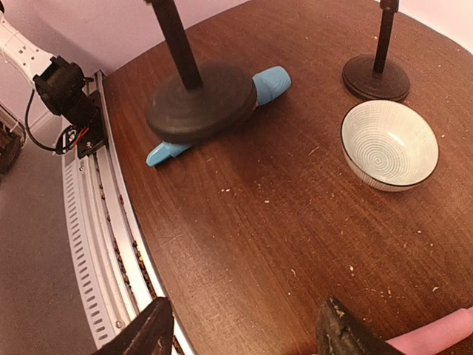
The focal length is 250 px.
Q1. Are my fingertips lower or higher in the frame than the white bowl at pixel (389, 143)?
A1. lower

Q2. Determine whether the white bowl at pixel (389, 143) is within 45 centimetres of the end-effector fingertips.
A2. yep

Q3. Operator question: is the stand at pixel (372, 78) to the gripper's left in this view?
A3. nope

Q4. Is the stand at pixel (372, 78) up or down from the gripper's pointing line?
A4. up

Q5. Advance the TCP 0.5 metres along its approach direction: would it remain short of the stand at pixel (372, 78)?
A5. nope

